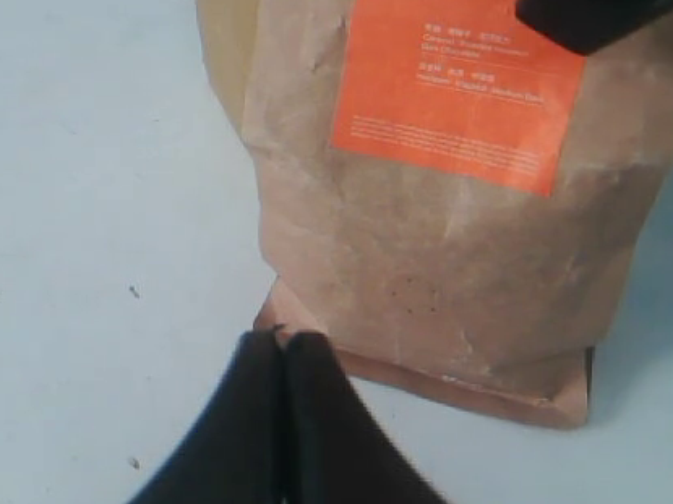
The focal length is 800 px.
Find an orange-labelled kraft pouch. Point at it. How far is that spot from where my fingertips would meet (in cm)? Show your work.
Where the fingertips would meet: pixel (283, 388), depth: about 12.0 cm
Orange-labelled kraft pouch: pixel (461, 172), depth: about 24.8 cm
Ahead = object depth - fingertip depth = 24.8 - 12.0 = 12.8 cm
Right of the fingertips: about 5.7 cm
Down from the fingertips: about -3.3 cm
Straight-line distance = sqrt(ahead^2 + right^2 + down^2) = sqrt(12.8^2 + 5.7^2 + (-3.3)^2) = 14.4 cm
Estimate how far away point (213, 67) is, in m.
0.45
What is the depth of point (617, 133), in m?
0.23
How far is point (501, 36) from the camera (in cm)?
23.9
